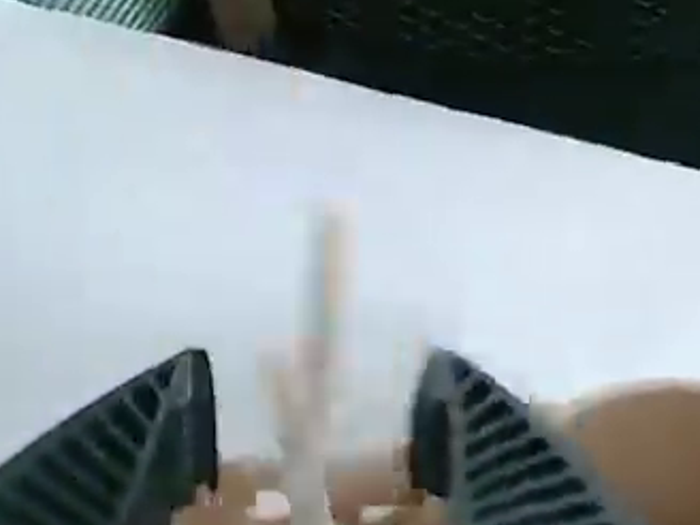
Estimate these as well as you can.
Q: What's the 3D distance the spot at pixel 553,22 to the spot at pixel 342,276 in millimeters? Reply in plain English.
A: Close to 213mm.
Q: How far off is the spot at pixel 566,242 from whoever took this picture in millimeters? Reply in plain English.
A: Close to 398mm.
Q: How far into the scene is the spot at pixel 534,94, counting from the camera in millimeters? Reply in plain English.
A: It's about 557mm away.
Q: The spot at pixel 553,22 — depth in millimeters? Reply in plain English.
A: Somewhere near 517mm.
